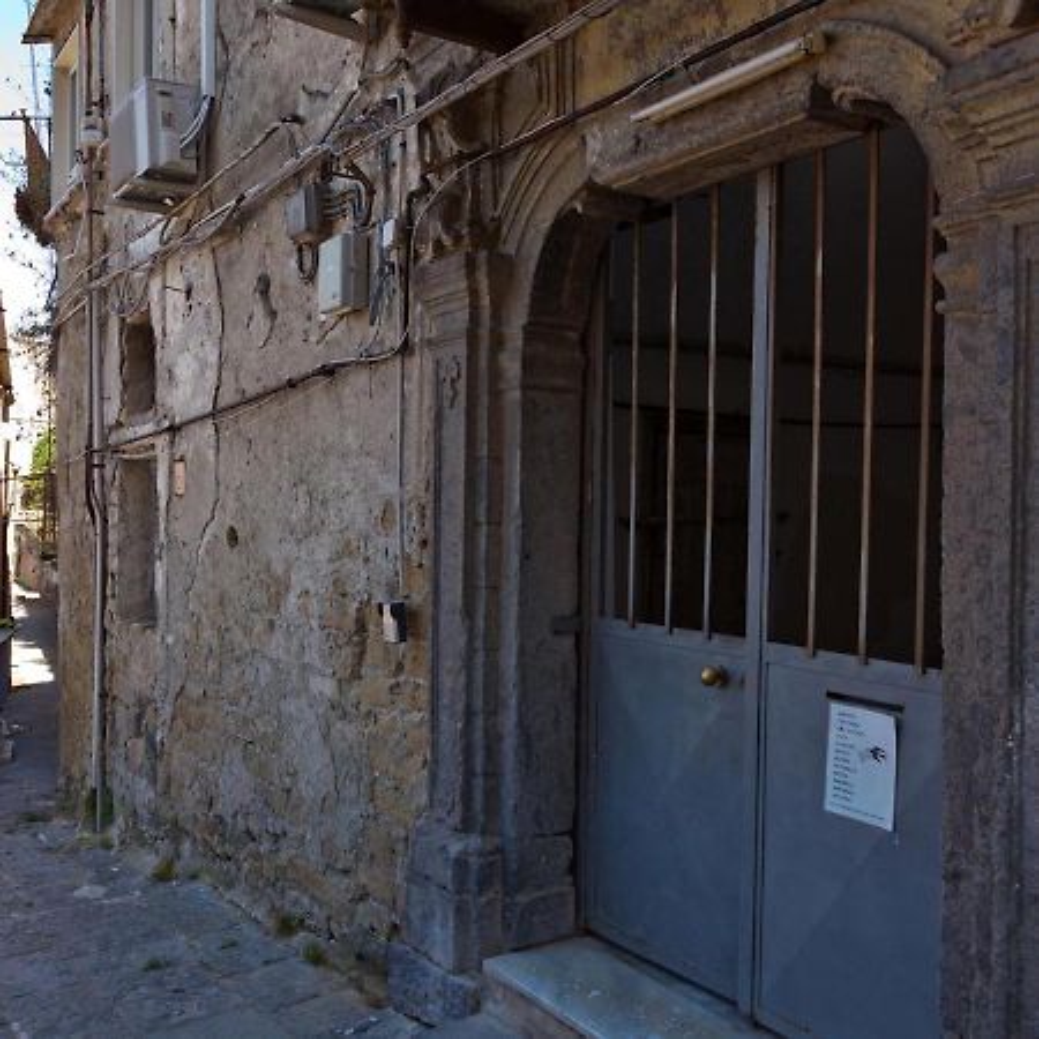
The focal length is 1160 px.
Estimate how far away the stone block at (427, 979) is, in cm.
383.8
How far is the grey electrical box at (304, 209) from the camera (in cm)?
477.5
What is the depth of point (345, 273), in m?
4.480
